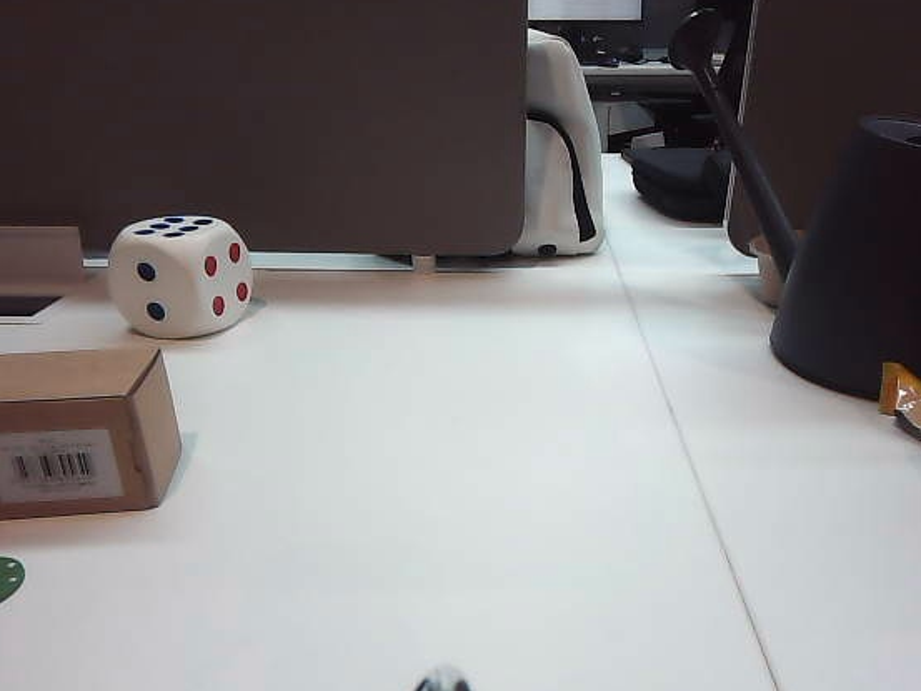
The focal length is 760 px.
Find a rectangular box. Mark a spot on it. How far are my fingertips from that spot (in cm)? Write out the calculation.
Where the fingertips would meet: at (443, 682), depth: about 9.6 cm
Rectangular box: at (74, 427), depth: about 37.5 cm
Ahead = object depth - fingertip depth = 37.5 - 9.6 = 27.9 cm
Right of the fingertips: about -20.8 cm
Down from the fingertips: about -1.8 cm
Total distance = sqrt(ahead^2 + right^2 + down^2) = sqrt(27.9^2 + (-20.8)^2 + (-1.8)^2) = 34.8 cm
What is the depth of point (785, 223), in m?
0.620
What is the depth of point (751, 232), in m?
0.709
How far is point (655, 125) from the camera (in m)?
3.059
